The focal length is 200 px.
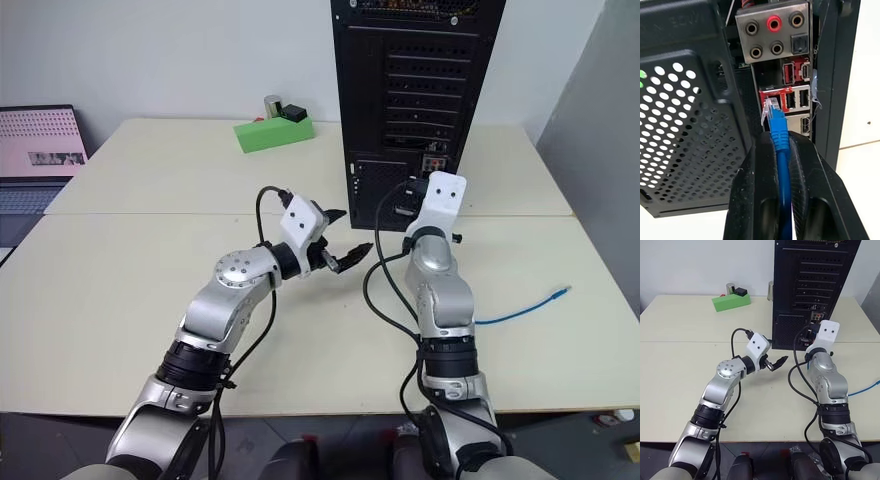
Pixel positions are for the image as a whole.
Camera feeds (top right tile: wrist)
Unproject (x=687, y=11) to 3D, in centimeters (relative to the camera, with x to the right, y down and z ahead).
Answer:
(-3.5, -5.2, 9.3)

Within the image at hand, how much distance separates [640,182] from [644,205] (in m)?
0.038

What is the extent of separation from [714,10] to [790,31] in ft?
0.134

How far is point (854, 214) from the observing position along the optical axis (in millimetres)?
57

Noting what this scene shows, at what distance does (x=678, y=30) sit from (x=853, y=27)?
9.2cm

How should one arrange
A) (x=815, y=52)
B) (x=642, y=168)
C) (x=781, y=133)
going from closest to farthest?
(x=781, y=133)
(x=815, y=52)
(x=642, y=168)

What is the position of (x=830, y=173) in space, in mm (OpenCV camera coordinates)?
(24, 18, 66)

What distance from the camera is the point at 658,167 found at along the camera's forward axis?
160mm

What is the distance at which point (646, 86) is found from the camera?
0.378ft

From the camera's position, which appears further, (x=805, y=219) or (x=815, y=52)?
(x=815, y=52)

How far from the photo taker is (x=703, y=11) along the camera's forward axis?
0.309 ft

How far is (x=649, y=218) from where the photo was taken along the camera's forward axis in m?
0.206

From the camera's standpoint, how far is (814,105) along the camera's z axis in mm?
142

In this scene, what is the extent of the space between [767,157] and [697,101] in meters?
0.075

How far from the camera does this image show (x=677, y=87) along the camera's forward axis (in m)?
0.118

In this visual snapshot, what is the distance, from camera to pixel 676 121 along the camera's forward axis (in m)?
0.134

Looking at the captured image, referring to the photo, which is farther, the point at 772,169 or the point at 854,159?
the point at 854,159
